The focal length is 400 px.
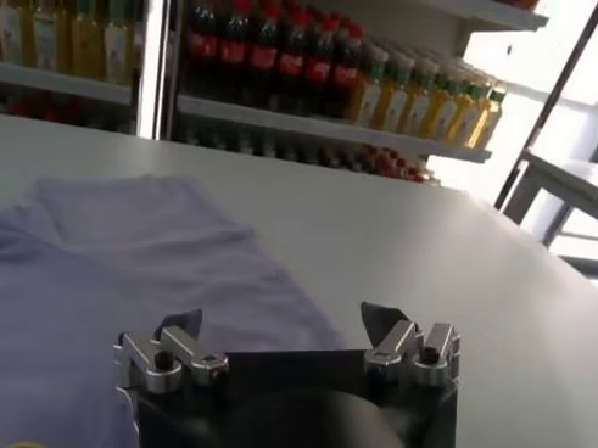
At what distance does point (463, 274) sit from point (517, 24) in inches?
38.05

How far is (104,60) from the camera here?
891 mm

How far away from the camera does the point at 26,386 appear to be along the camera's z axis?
0.562 feet

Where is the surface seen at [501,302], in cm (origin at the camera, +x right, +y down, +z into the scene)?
(17.2, 6.7, 35.0)

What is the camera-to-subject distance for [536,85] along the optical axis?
180.6 cm

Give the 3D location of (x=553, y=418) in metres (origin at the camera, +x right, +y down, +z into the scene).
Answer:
(0.152, 0.116, 0.247)

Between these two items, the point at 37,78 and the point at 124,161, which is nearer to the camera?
the point at 124,161

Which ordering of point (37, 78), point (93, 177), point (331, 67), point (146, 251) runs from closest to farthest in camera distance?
point (146, 251)
point (93, 177)
point (37, 78)
point (331, 67)

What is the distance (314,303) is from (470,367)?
109 mm

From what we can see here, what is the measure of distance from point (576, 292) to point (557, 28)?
1.72 m

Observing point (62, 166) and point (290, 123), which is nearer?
point (62, 166)

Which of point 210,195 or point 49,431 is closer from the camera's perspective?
point 49,431

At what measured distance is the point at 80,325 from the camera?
209mm

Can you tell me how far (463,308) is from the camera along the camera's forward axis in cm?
32.7

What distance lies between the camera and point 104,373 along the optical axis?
18.9cm

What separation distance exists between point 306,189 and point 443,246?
15.7 cm

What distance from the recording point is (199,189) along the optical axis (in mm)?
375

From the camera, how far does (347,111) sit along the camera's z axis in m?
1.09

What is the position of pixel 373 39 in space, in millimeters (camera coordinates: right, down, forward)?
(231, -578, 1265)

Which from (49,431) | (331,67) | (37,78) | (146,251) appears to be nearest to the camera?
(49,431)

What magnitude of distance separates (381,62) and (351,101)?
0.391ft

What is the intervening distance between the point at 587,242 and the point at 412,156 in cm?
164.2

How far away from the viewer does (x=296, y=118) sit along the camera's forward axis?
1011 mm
